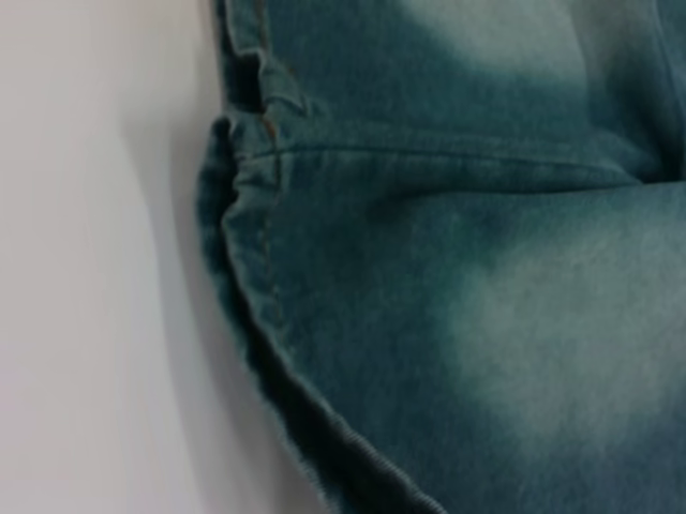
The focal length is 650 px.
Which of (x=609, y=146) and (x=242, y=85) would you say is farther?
(x=609, y=146)

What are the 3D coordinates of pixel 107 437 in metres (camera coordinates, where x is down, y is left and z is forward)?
(0.044, 0.056, 0.163)

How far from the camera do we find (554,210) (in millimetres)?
245

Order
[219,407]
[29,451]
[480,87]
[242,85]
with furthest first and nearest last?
[480,87], [242,85], [219,407], [29,451]

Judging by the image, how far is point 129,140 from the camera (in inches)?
7.48

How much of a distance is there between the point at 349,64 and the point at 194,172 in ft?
0.265

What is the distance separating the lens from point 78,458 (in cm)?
15.8

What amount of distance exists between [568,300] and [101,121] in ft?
0.605

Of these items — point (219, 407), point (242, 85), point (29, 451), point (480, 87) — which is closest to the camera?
point (29, 451)

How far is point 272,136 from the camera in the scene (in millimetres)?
189

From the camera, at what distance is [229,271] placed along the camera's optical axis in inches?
7.51

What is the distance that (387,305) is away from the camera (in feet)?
0.694

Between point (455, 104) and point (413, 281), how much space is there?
92mm

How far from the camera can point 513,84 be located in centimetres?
30.0

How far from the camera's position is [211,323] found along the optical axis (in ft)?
0.612

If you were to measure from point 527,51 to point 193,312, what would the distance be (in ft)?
0.711

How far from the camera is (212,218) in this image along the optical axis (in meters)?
0.189

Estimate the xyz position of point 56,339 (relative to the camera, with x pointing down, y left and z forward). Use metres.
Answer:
(0.020, 0.069, 0.163)

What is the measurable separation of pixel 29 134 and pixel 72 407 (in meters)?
0.073

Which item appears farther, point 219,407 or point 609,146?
point 609,146

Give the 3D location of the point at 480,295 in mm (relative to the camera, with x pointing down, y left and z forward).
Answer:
(13, -52, 236)

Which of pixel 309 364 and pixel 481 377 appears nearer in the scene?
pixel 309 364
